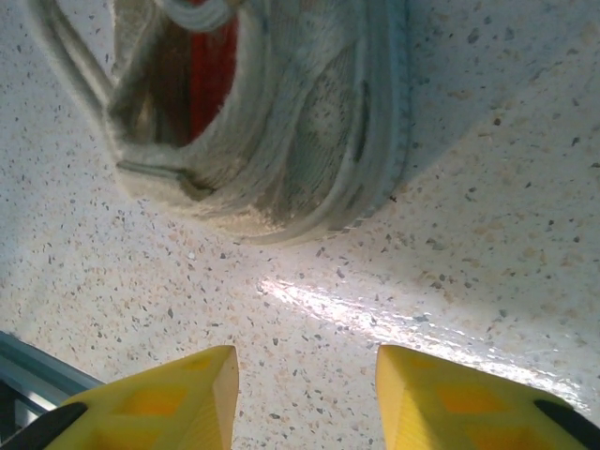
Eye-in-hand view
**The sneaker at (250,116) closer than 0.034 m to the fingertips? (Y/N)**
N

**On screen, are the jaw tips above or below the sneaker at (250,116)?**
below

